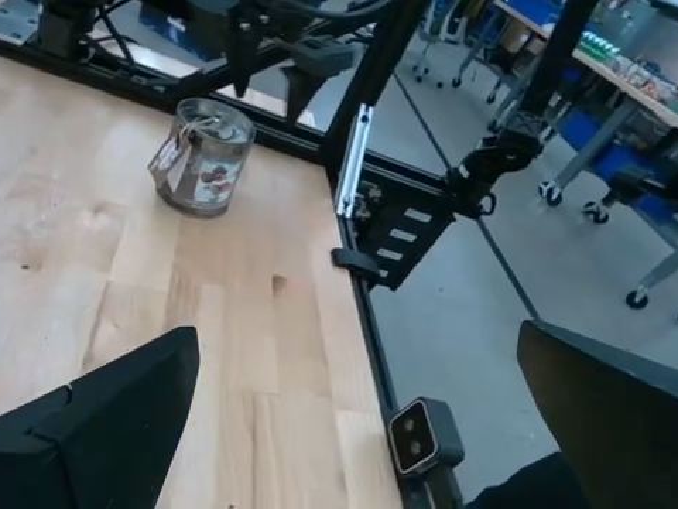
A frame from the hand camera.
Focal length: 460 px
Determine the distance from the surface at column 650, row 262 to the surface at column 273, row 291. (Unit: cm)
approx. 403.3cm
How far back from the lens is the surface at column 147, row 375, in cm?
approx. 7.9cm
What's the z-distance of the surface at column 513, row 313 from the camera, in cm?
approx. 226.3cm
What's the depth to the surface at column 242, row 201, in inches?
approx. 19.9in
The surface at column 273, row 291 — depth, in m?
approx. 0.425m
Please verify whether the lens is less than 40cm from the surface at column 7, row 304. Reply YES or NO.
YES
